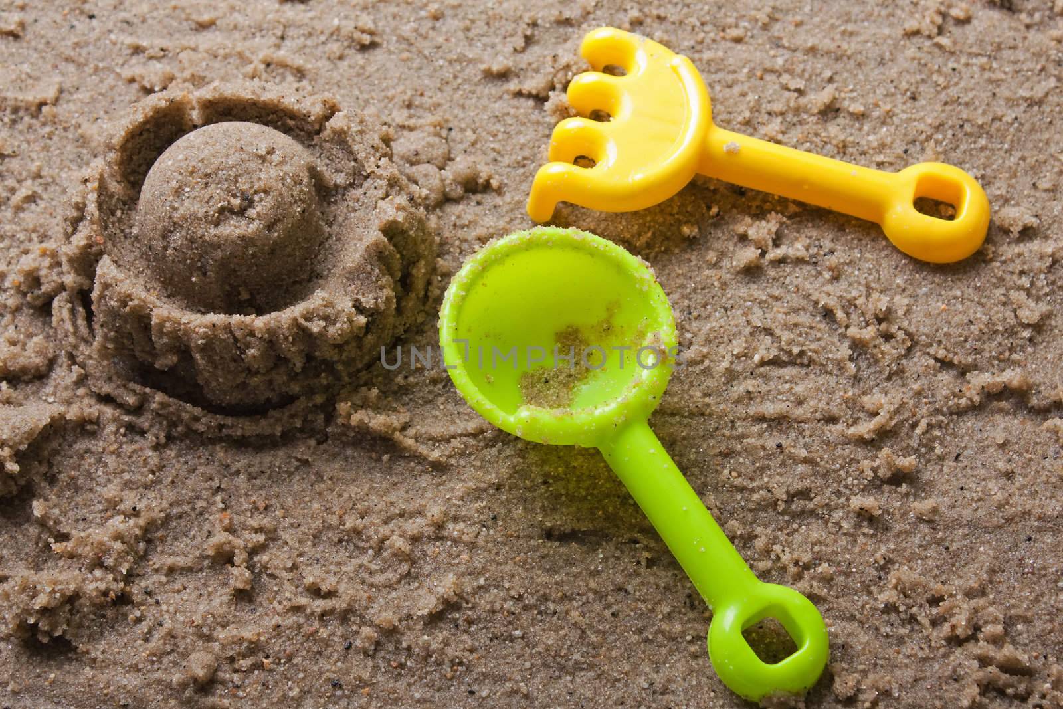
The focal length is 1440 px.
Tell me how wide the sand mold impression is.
A grasp on the sand mold impression requires a jaw opening of about 4.3 inches.
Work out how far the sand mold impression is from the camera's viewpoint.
The sand mold impression has a depth from the camera of 16.2 inches.
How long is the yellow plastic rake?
Taking its longest dimension, the yellow plastic rake measures about 5.2 inches.
